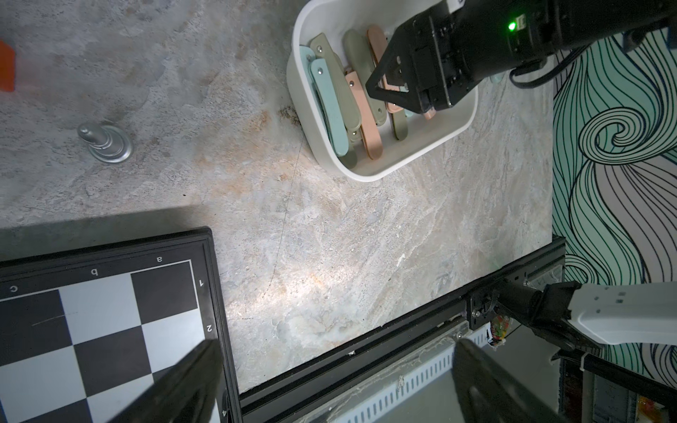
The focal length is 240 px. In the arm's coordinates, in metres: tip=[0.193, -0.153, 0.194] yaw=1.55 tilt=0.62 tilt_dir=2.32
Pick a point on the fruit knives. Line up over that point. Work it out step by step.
Fruit knives: at (369, 135)
Where the gripper would land: (256, 256)
Offset right in the image: about 0.133 m
Offset up in the image: about 0.133 m
Image right, in the arm's axes = (cos(yaw), sin(yaw)) = (cos(1.55), sin(1.55)) = (0.021, 1.000)
Image up, in the arm's axes = (-sin(yaw), cos(yaw)) = (-1.000, 0.021)
Move = offset right * image right + offset up * image up = 0.133 * (0.021, 1.000) + 0.133 * (-1.000, 0.021) = (-0.130, 0.136) m
Goal = tip + move = (0.193, -0.153) + (-0.130, 0.136) = (0.063, -0.017) m
Length of the move = sqrt((-0.130)^2 + 0.136^2) = 0.188 m
Lined up to begin with (within 0.02 m)? 0.188 >= 0.02, so no
